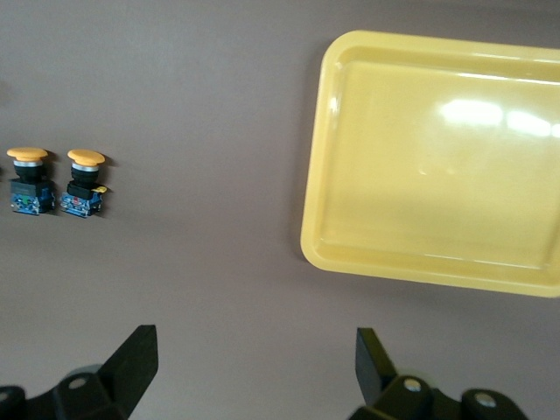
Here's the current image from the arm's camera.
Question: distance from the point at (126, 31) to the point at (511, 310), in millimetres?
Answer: 583 mm

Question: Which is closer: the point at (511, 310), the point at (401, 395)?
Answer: The point at (401, 395)

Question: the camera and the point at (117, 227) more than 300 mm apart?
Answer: Yes

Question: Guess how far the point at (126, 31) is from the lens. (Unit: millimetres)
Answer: 385 mm

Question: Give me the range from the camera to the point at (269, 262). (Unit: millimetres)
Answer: 442 mm

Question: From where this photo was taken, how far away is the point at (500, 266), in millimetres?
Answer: 421 mm

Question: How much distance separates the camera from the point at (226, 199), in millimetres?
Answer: 425 mm

